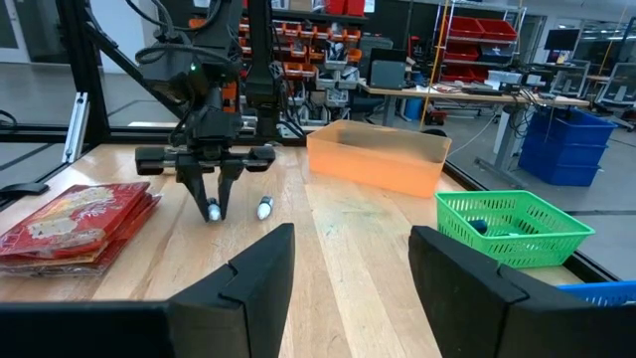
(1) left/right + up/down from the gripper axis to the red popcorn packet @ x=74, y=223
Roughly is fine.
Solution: Left by 28cm, down by 11cm.
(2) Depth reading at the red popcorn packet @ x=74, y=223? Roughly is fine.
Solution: Roughly 35cm.
